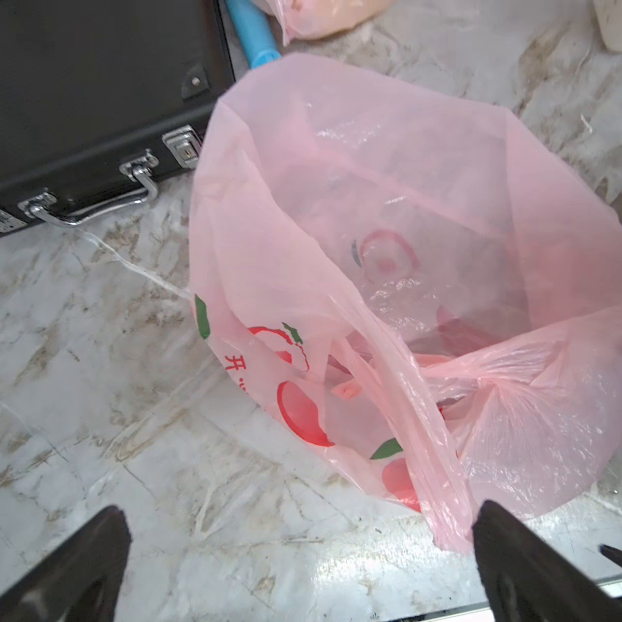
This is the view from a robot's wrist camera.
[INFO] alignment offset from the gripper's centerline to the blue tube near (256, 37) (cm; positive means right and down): (-4, -16)
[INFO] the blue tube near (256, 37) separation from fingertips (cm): 36
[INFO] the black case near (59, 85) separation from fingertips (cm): 38
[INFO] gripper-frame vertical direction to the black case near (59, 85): up
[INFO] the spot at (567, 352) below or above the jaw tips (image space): above
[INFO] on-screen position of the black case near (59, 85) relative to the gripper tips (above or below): above
